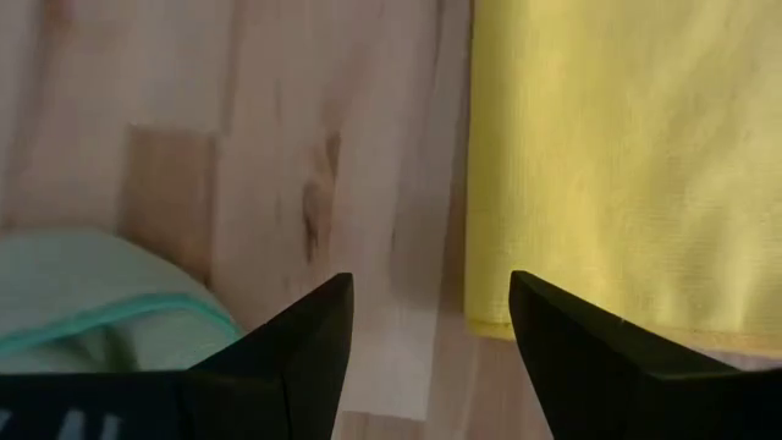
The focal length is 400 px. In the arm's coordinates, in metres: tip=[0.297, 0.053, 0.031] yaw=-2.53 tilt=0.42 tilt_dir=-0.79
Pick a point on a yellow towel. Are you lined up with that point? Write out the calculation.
Yellow towel: pixel (626, 171)
Where the gripper would land: (433, 276)
Gap right in the picture ≈ 0.072 m
Gap up in the picture ≈ 0.040 m
Picture right, in the arm's axes = (cos(yaw), sin(yaw)) = (cos(-2.53), sin(-2.53)) = (-0.819, -0.574)
Picture up, in the arm's axes = (-sin(yaw), cos(yaw)) = (0.574, -0.819)
Move = gap right * picture right + gap up * picture up = 0.072 * (-0.819, -0.574) + 0.040 * (0.574, -0.819) = (-0.036, -0.074) m
New position = tip + move = (0.297, 0.053) + (-0.036, -0.074) = (0.261, -0.021) m
Length of the move = sqrt((-0.036)^2 + (-0.074)^2) = 0.082 m
Lined up (within 0.02 m)? 0.082 >= 0.02, so no
